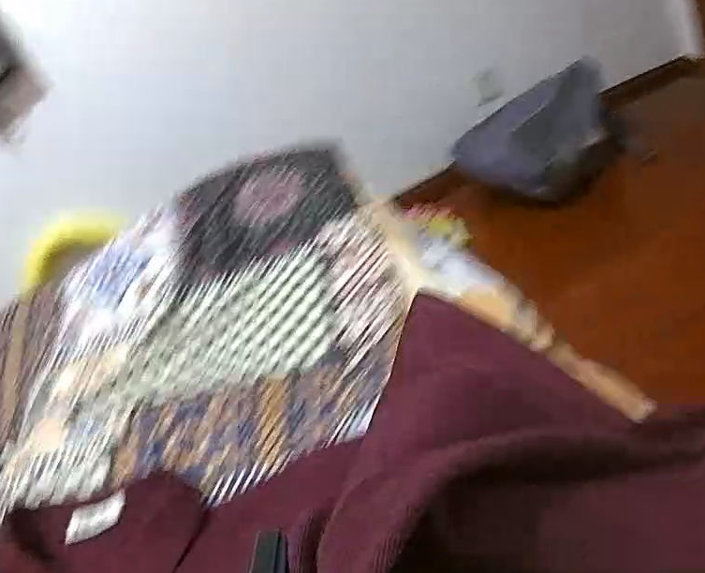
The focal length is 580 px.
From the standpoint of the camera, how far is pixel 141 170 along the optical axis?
1457mm

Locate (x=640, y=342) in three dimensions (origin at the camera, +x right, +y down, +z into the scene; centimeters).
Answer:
(54.9, 8.1, 100.4)

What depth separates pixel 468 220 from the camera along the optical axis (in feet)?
5.044

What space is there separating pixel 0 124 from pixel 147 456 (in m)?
1.230

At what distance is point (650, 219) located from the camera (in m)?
1.263

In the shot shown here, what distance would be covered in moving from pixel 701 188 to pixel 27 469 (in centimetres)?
151.4

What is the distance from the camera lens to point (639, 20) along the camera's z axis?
5.428ft

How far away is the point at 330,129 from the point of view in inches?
61.92

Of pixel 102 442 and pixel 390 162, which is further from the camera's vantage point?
pixel 390 162

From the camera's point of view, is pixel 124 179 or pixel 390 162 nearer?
pixel 124 179

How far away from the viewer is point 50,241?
1434 millimetres

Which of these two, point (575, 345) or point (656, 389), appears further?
point (575, 345)

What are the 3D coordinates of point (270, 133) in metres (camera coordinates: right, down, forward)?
(-0.214, -0.421, 1.525)

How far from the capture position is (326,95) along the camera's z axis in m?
1.523

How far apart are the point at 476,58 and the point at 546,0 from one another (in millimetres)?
314

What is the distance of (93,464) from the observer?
1.541ft

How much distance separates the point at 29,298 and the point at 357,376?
64.1cm

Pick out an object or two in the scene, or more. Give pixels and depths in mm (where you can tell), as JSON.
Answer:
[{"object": "maroon shirt", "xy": [563, 482]}, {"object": "grey bag", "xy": [543, 135], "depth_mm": 1388}]
